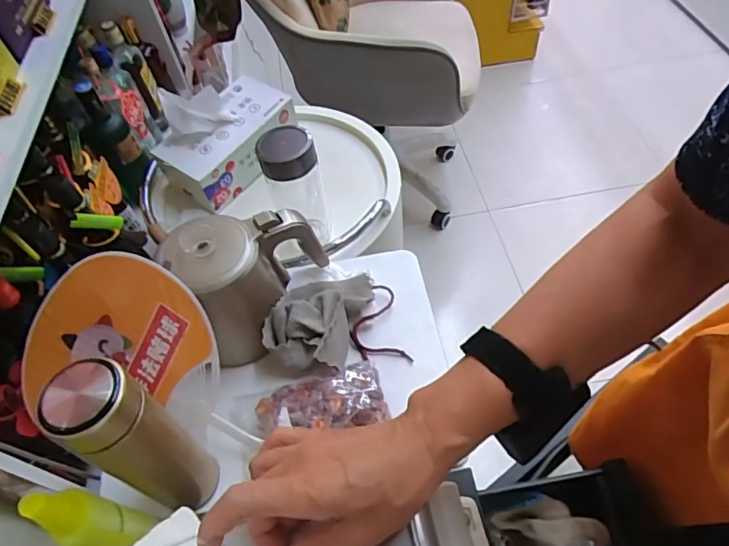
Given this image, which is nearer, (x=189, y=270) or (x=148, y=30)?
(x=189, y=270)

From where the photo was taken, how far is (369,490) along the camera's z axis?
11.33 inches

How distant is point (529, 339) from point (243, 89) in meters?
0.746

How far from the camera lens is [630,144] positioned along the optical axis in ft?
5.583

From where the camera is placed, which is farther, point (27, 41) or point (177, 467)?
point (27, 41)

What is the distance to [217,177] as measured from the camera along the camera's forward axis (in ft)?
2.637

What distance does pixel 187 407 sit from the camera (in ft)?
1.704

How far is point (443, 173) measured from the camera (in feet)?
5.374

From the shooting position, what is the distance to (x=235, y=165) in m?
0.825

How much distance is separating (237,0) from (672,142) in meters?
1.413

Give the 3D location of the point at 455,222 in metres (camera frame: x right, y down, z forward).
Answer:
(0.278, -0.155, 1.532)

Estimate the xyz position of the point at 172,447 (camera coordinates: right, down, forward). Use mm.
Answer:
(-172, 156, 446)

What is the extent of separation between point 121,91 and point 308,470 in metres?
0.891

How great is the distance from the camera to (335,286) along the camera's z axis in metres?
0.636

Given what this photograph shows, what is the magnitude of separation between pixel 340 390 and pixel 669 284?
333 millimetres

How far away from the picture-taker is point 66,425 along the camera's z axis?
13.51 inches

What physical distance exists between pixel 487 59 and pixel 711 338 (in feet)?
6.059

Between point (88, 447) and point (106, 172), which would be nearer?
point (88, 447)

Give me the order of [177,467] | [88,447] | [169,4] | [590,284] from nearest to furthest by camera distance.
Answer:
[590,284] < [88,447] < [177,467] < [169,4]

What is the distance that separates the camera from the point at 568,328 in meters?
0.301

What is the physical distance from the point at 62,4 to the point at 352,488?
0.836m

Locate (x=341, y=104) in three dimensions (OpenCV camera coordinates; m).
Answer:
(-0.054, -0.397, 1.180)

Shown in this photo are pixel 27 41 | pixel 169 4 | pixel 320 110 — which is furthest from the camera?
pixel 169 4
